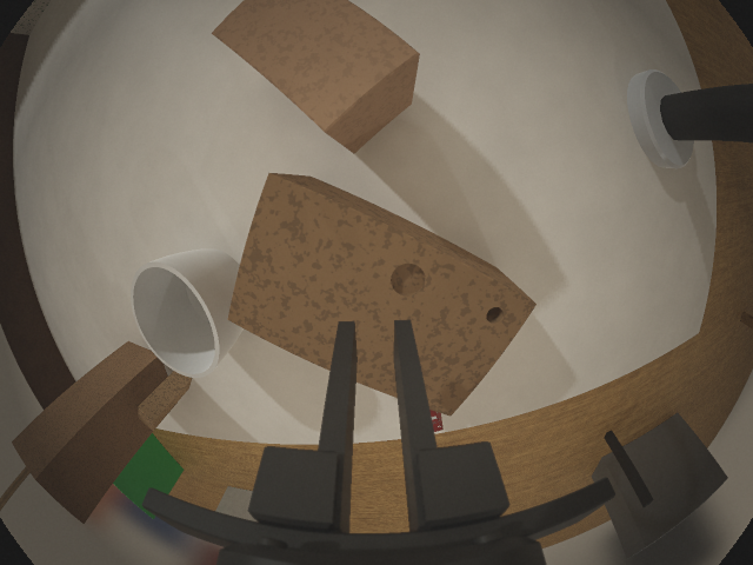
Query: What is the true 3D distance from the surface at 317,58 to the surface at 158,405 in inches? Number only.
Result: 12
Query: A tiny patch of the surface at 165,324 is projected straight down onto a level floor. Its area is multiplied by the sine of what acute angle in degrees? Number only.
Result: 5
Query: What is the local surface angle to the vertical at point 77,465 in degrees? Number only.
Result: 0
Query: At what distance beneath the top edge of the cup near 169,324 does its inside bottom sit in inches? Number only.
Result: 2
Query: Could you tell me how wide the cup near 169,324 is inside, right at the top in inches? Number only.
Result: 3
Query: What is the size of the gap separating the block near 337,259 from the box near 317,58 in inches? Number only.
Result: 1
